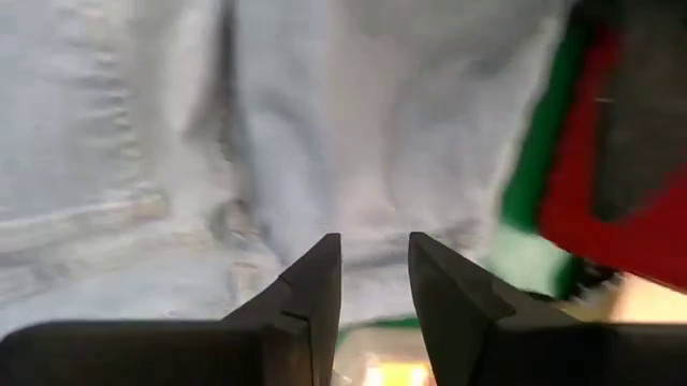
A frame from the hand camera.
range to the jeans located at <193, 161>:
0.194 metres
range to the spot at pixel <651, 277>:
0.303 metres
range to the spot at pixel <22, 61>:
0.142 metres
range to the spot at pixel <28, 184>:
0.158 metres
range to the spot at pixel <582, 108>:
0.358 metres
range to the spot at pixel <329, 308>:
0.073 metres
